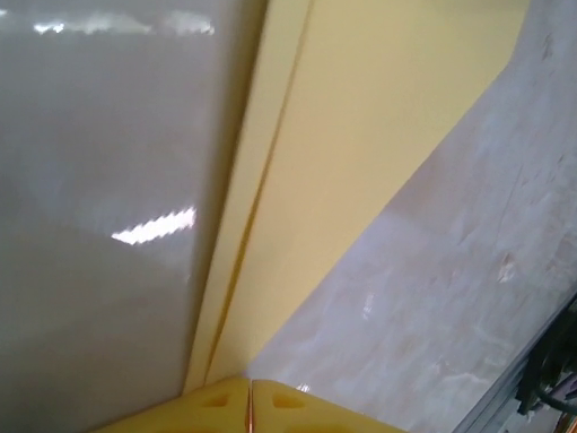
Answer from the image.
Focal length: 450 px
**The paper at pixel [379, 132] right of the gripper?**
yes

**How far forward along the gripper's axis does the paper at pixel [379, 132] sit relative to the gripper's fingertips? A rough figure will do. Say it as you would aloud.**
twenty-eight millimetres

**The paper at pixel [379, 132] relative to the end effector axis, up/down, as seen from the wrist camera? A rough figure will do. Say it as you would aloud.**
up: fifty millimetres

